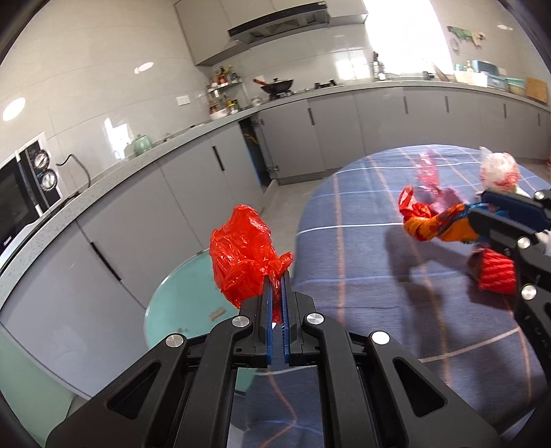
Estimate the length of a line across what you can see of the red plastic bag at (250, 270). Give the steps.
Actual span: about 4.7 cm
Endpoints: (224, 294), (275, 250)
Apparent span = sqrt((275 - 224)^2 + (294 - 250)^2) = 67 px
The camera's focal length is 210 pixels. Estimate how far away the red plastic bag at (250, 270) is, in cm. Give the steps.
Depth = focal length * actual span / apparent span = 210 * 4.7 / 67 = 14.7 cm
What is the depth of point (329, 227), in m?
0.28
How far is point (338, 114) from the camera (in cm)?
151.4
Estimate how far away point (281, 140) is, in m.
1.77
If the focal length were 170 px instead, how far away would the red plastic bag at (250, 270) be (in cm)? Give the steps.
Depth = focal length * actual span / apparent span = 170 * 4.7 / 67 = 11.9 cm
